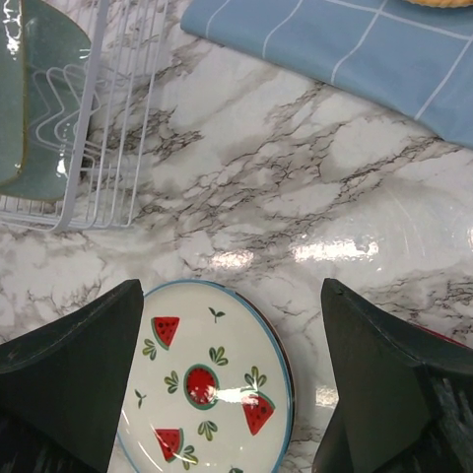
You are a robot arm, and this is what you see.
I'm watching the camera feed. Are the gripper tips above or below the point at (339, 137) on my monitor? below
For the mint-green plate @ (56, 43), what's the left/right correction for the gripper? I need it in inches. left 7.9 inches
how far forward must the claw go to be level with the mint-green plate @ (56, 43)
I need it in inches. roughly 14.1 inches
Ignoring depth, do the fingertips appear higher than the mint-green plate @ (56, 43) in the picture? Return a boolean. false
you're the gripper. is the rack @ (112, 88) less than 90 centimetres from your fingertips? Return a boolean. true
